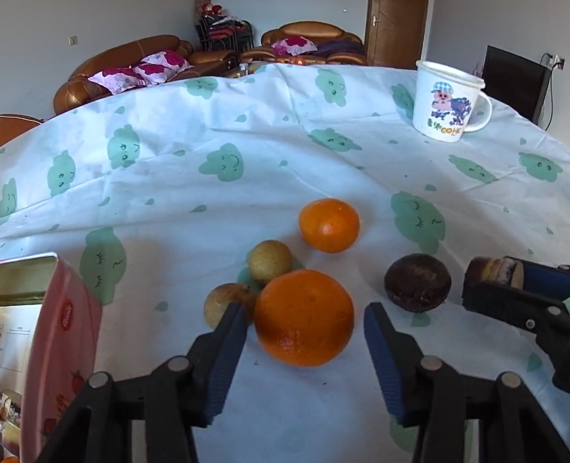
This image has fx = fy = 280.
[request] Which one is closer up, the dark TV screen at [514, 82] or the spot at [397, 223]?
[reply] spot at [397, 223]
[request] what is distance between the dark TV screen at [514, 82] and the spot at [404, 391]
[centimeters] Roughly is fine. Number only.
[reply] 194
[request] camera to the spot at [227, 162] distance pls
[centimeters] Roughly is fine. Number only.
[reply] 27
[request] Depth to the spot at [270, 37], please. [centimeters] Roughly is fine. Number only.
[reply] 322
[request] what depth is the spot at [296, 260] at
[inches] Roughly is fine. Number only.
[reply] 7
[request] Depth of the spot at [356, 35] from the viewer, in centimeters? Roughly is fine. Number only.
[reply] 327
